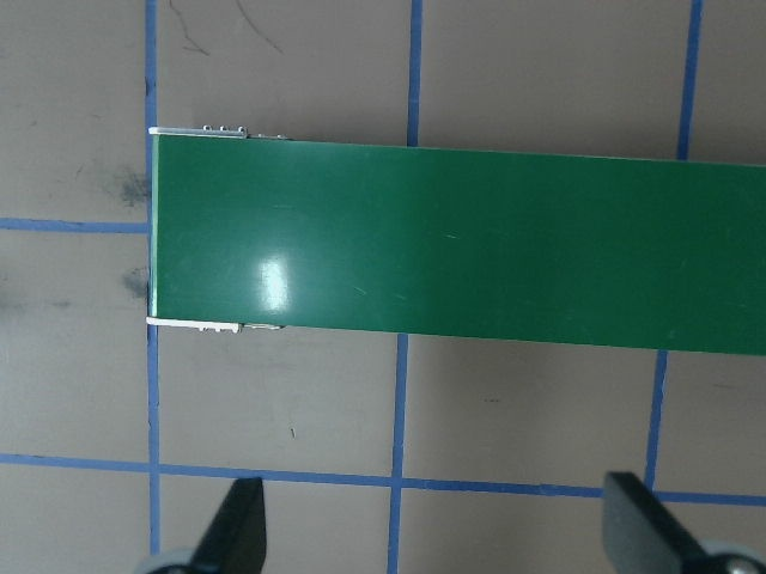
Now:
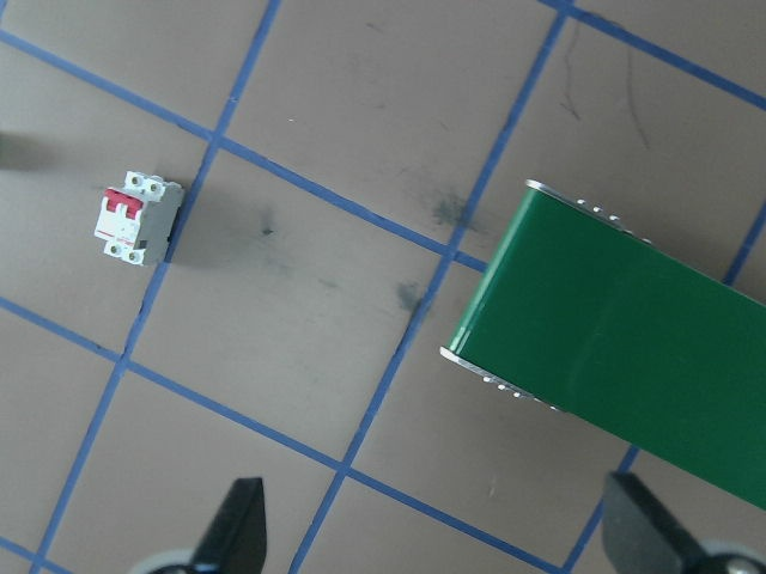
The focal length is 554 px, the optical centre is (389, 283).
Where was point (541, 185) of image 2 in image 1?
[159, 129]
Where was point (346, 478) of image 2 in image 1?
[161, 476]
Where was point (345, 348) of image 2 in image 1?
[103, 356]
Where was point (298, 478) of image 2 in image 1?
[119, 494]
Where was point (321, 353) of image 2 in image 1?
[85, 369]
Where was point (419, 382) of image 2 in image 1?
[182, 358]
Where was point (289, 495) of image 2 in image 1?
[119, 513]
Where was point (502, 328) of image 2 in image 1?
[185, 274]
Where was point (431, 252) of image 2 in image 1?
[137, 235]
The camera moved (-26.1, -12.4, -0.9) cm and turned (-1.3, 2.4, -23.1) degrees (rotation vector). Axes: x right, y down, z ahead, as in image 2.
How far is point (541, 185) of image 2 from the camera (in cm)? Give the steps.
Same point in image 1: (159, 129)
Lens distortion: small
Corrected for the turn = (159, 129) rotated by (1.3, -2.4, 23.1) degrees = (214, 28)
Parallax in x = 214 - 541 = -327 px
Pixels from centre = 214 - 389 = -175 px
Depth = (focal length * move right - pixels from centre * move ahead) / parallax = (554 * (-26.1) - (-175) * (-0.9)) / (-327) = (-14459.4 - 157.5) / (-327) = -14616.9 / (-327) = 44.7 cm
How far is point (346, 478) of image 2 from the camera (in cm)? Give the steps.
Same point in image 1: (161, 476)
Lens distortion: small
Corrected for the turn = (161, 476) rotated by (1.3, -2.4, 23.1) degrees = (79, 355)
Parallax in x = 79 - 346 = -267 px
Pixels from centre = 79 - 389 = -310 px
Depth = (focal length * move right - pixels from centre * move ahead) / parallax = (554 * (-26.1) - (-310) * (-0.9)) / (-267) = (-14459.4 - 279) / (-267) = -14738.4 / (-267) = 55.2 cm
